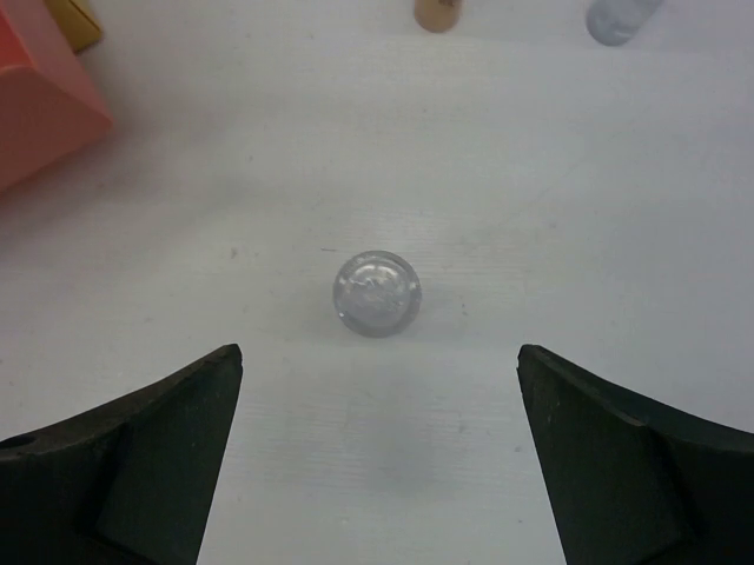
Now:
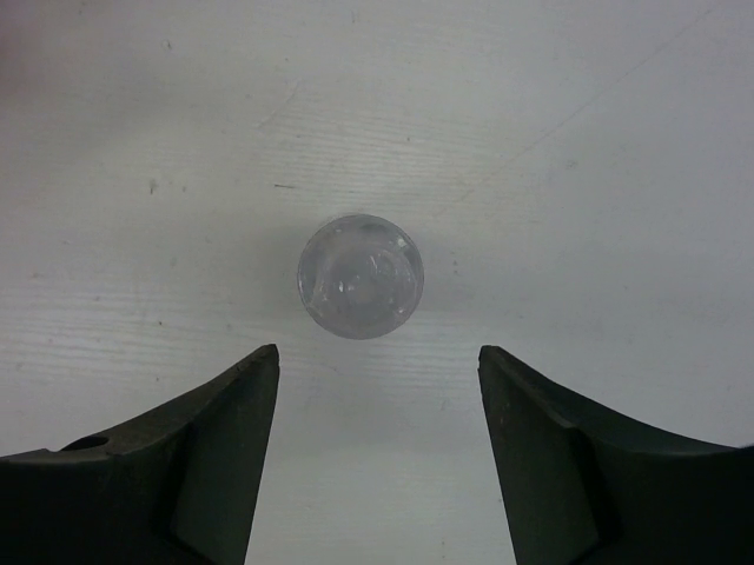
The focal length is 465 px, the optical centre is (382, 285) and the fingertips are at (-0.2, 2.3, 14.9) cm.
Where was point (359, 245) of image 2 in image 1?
[374, 266]
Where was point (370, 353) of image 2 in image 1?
[398, 381]
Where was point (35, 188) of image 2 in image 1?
[151, 257]
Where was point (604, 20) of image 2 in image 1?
[573, 114]
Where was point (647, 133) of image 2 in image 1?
[616, 197]
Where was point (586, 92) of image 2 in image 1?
[561, 168]
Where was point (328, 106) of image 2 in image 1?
[361, 191]
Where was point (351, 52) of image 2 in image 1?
[377, 153]
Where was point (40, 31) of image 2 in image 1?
[164, 154]
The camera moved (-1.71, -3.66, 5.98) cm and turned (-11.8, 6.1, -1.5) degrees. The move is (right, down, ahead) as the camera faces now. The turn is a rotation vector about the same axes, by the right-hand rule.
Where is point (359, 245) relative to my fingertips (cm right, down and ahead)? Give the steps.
In image 1: (374, 266)
Lens distortion: small
With the camera's turn undone = (374, 266) rotated by (11.8, -6.1, 1.5) degrees = (325, 166)
Parallax in y = 166 - 245 = -79 px
Pixels from centre = 166 - 285 = -119 px
Depth = (focal length * move down - pixels from centre * move ahead) / parallax = (465 * (-3.66) - (-119) * 5.98) / (-79) = (-1701.9 - (-711.62)) / (-79) = -990.28 / (-79) = 12.5 cm
Right of the camera = (x - centre x) * depth / focal length = (359 - 382) * 12.5 / 465 = -0.6 cm
Down from the camera = (y - centre y) * depth / focal length = (245 - 285) * 12.5 / 465 = -1.1 cm
From the fingertips = (right, down, depth) - fingertips = (-0.6, -1.1, 12.5) - (-0.2, 2.3, 14.9) = (-0.4, -3.4, -2.4) cm
If I closed now, would that point be between the fingertips? no
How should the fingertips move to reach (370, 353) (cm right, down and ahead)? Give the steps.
In image 1: (398, 381)
Lens distortion: small
With the camera's turn undone = (398, 381) rotated by (11.8, -6.1, 1.5) degrees = (347, 284)
Parallax in y = 284 - 353 = -69 px
Pixels from centre = 284 - 285 = -1 px
Depth = (focal length * move down - pixels from centre * move ahead) / parallax = (465 * (-3.66) - (-1) * 5.98) / (-69) = (-1701.9 - (-5.98)) / (-69) = -1695.92 / (-69) = 24.6 cm
Right of the camera = (x - centre x) * depth / focal length = (370 - 382) * 24.6 / 465 = -0.6 cm
Down from the camera = (y - centre y) * depth / focal length = (353 - 285) * 24.6 / 465 = 3.6 cm
From the fingertips = (right, down, depth) - fingertips = (-0.6, 3.6, 24.6) - (-0.2, 2.3, 14.9) = (-0.4, 1.3, 9.7) cm
If I closed now, would that point be between the fingertips? no
